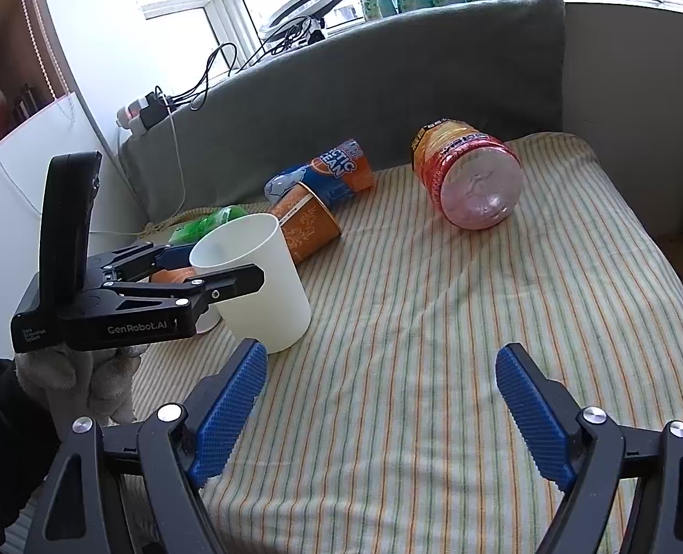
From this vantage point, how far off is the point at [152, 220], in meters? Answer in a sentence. Relative to the camera, the point at [152, 220] sits at a depth of 0.680 m.
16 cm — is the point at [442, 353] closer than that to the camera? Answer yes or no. No.
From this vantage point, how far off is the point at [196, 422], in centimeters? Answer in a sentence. From the viewpoint of this photo, the point at [196, 422] is 7.4 cm away.
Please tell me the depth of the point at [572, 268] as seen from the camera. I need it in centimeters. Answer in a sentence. From where the picture was taken, the point at [572, 268] is about 20.9 cm away.
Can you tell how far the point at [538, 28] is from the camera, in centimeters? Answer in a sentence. The distance between the lens and the point at [538, 28] is 27.2 cm.
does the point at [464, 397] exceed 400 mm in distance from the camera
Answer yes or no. No.
